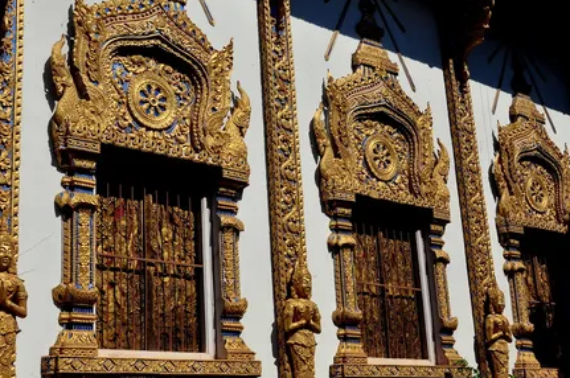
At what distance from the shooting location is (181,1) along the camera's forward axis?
7.35m

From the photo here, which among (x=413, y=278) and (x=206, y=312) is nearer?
(x=206, y=312)

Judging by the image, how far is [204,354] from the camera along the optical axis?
267 inches

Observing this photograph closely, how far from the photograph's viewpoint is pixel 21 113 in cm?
611

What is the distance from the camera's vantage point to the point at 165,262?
678 cm

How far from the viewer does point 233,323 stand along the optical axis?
6847mm

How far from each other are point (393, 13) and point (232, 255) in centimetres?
375

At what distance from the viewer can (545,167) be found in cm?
1058

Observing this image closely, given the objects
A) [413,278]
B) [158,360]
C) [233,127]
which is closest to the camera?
[158,360]

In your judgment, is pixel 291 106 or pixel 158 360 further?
pixel 291 106

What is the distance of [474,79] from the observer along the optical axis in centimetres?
1017

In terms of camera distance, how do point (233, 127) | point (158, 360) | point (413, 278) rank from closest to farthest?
1. point (158, 360)
2. point (233, 127)
3. point (413, 278)

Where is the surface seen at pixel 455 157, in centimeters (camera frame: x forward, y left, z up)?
(935, -184, 33)

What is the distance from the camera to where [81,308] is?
599cm

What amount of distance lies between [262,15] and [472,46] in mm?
2911

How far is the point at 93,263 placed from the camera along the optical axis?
20.2ft

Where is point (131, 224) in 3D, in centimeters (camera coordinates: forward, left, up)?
(667, 120, -27)

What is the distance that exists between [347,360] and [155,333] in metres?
1.81

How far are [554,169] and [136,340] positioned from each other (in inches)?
246

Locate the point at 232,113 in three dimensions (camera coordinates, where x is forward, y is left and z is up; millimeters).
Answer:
(7462, 458, 658)

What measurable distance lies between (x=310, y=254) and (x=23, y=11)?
10.4ft

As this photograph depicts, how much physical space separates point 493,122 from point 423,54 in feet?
4.28
